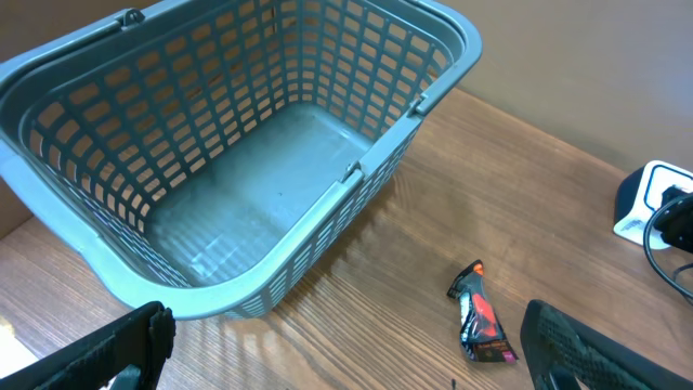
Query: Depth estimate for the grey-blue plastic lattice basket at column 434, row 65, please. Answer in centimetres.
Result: 44
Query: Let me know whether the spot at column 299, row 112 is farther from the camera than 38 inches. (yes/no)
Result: No.
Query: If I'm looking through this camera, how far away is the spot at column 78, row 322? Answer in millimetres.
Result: 453
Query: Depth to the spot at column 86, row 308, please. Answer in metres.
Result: 0.46
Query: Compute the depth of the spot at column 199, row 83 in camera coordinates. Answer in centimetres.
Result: 46
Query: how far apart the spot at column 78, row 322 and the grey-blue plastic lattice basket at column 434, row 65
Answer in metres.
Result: 0.57
